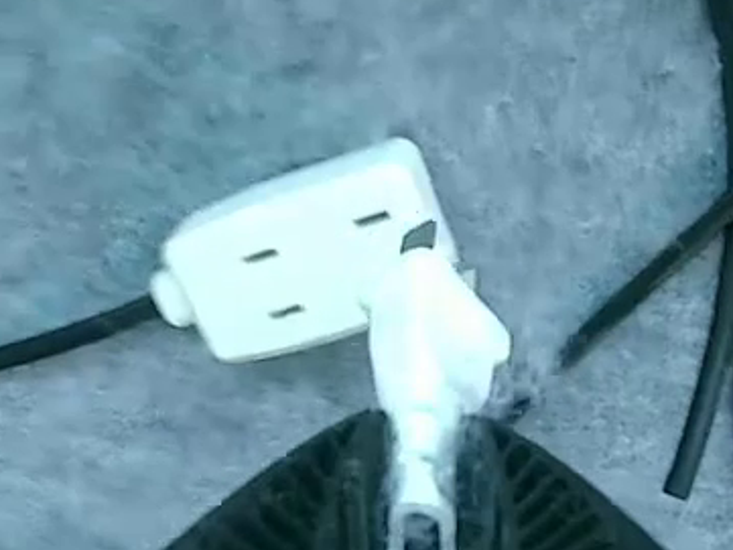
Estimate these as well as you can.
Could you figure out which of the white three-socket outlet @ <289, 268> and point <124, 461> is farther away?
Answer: Point <124, 461> is further away.
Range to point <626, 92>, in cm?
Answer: Maybe 16.8 centimeters.
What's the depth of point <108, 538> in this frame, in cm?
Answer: The camera is 22.6 centimeters from point <108, 538>.
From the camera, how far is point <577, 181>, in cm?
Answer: Its depth is about 17.7 centimeters.
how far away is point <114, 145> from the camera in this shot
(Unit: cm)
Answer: I'd say 18.4 centimeters.
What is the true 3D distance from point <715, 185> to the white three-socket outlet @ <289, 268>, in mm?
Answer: Straight line: 84 millimeters.
